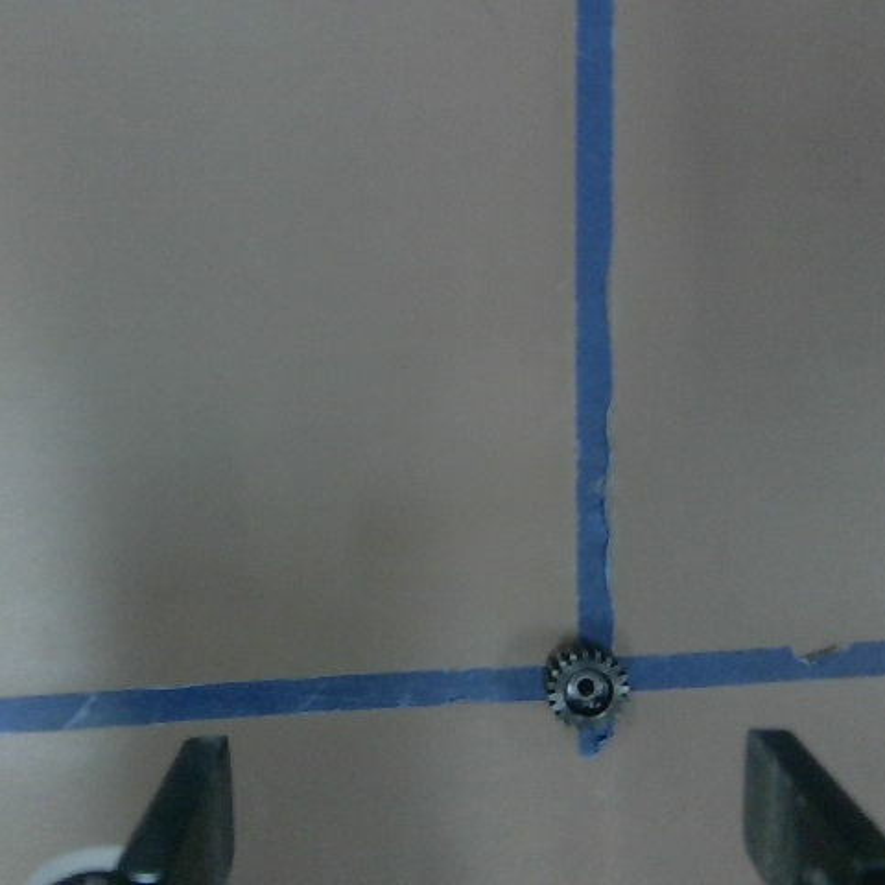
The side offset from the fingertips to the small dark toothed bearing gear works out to 1.2 in to the right.
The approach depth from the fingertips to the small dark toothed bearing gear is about 2.2 in.
